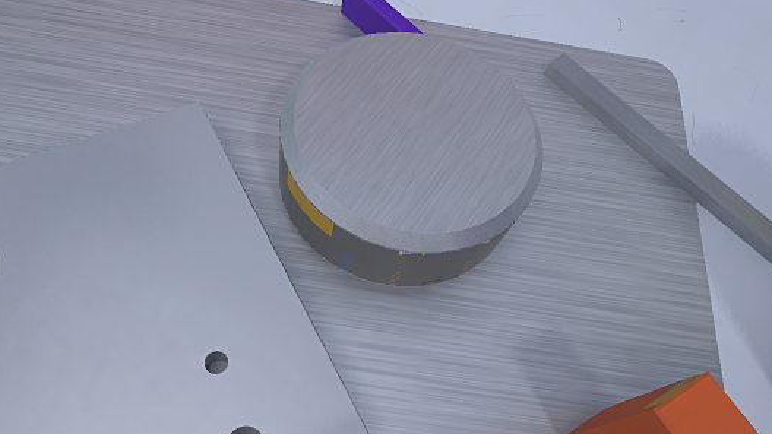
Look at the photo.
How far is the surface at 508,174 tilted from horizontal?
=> Around 0 degrees.
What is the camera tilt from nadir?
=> Around 31 degrees.
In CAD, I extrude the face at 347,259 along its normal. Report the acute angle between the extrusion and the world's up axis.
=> Around 90 degrees.
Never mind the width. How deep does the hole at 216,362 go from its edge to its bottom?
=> Around 1.1 cm.
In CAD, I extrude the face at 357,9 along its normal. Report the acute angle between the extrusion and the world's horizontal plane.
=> Around 0 degrees.
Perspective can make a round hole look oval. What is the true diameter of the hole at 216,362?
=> Around 0.7 cm.
